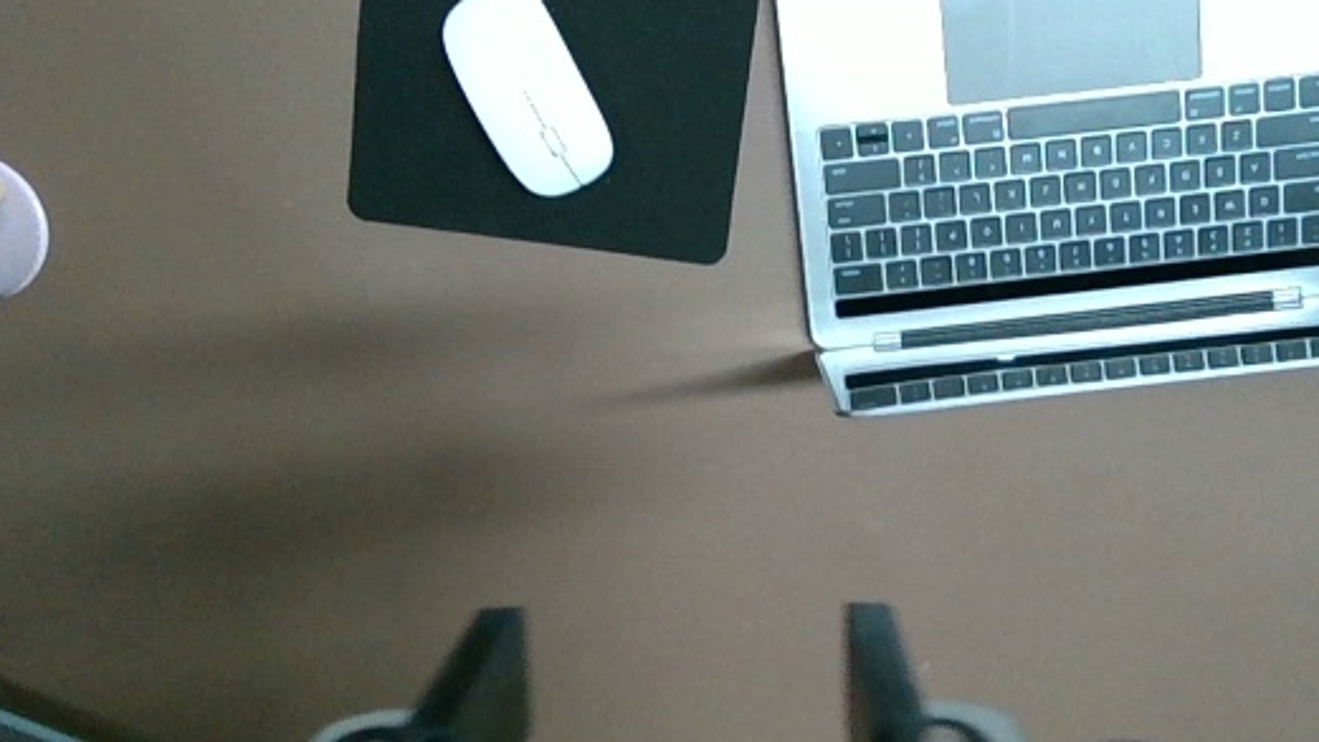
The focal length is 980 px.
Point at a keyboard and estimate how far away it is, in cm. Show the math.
Pixel: (1102, 191)
Endpoints: (1073, 103), (1093, 286)
Size in pixels = sqrt((1093 - 1073)^2 + (286 - 103)^2) = 184 px
Real size: about 9.9 cm
Distance = focal length * real size / size in pixels = 980 * 9.9 / 184 = 52.7 cm
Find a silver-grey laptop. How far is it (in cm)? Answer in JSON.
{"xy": [1074, 135], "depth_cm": 51.8}
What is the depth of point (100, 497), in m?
0.557
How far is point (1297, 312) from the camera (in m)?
0.535
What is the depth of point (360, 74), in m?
0.515
